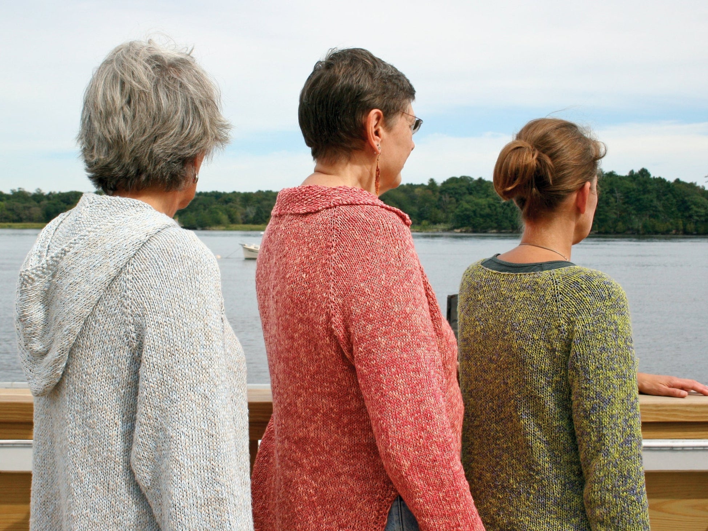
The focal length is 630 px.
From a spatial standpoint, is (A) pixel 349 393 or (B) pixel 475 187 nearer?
(A) pixel 349 393

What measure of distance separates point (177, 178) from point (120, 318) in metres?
0.34

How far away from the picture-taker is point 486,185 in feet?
132

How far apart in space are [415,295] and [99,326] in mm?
619

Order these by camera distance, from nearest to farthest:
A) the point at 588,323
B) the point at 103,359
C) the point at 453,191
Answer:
the point at 103,359 → the point at 588,323 → the point at 453,191

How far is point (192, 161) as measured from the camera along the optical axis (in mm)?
1376

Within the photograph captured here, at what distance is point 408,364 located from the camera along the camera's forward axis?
124 cm

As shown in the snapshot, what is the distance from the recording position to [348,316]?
4.15ft

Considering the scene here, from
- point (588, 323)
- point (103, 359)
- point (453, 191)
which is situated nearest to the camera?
point (103, 359)

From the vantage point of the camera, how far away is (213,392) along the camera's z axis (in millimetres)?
1192

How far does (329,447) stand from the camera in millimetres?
1350

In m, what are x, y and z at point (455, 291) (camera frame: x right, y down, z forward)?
(5.56, 1.43, 34.31)

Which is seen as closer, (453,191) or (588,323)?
(588,323)

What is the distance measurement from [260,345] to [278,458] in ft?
61.0

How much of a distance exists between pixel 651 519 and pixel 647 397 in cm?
39

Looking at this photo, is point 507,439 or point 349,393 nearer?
point 349,393

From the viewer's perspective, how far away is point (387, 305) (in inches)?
49.3

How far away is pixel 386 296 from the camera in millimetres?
1256

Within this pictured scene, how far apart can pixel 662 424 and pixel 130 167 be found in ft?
5.19

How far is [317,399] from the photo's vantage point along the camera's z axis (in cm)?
135

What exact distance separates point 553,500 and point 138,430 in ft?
3.24

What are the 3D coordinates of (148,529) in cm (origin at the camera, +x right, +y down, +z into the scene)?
(-40, 52, 123)

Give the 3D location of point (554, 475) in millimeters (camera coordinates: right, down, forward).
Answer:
(488, 509, 1528)
